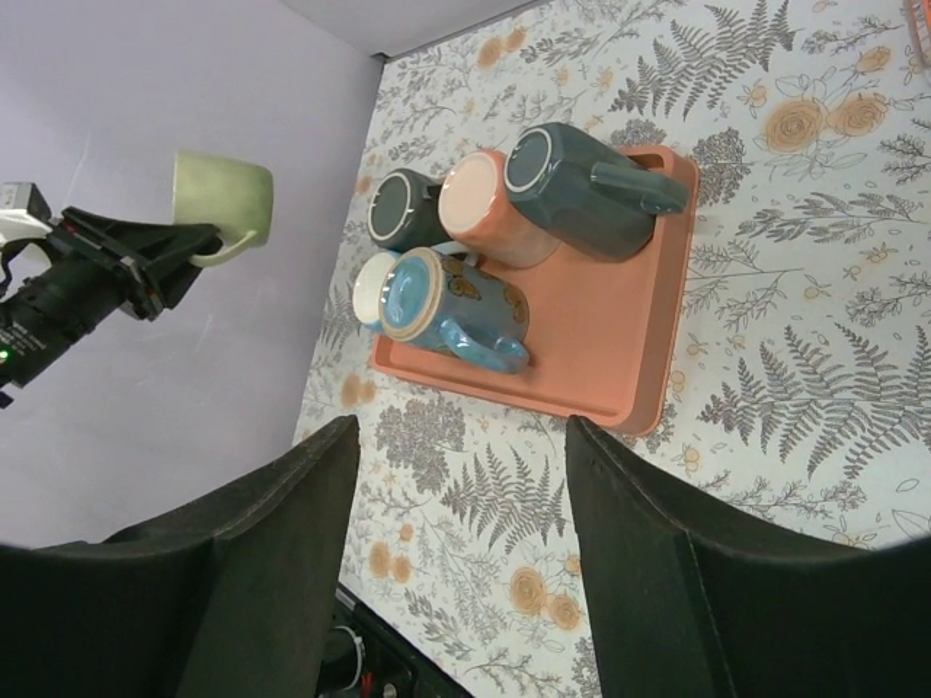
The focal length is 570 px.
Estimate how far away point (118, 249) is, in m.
0.471
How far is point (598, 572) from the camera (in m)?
0.110
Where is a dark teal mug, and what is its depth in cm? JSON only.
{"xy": [570, 182], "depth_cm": 39.5}
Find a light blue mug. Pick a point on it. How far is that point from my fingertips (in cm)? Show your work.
Where the fingertips would meet: pixel (460, 429), depth ≈ 14.9 cm
Light blue mug: pixel (441, 306), depth ≈ 46.1 cm
Ahead = object depth − fingertip depth = 46.1 − 14.9 = 31.2 cm
Right of the fingertips ≈ -1.8 cm
Down from the fingertips ≈ -5.9 cm
Distance = √(ahead² + right² + down²) = √(31.2² + (-1.8)² + (-5.9)²) = 31.8 cm
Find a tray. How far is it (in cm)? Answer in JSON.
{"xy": [602, 316], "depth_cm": 47.9}
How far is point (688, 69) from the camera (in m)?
0.480
